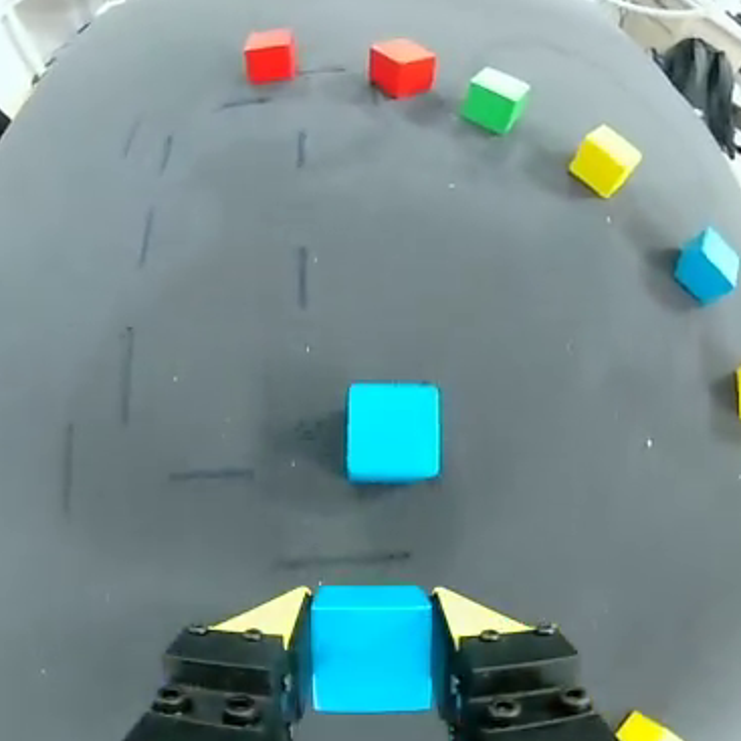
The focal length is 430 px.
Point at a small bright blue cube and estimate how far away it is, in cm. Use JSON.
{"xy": [394, 418], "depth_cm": 14.1}
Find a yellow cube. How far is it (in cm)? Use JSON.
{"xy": [604, 160], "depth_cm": 17.9}
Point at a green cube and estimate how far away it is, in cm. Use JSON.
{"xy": [497, 95], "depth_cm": 17.9}
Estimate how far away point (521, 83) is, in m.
0.181
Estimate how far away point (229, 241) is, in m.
0.185
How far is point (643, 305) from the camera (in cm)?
18.9
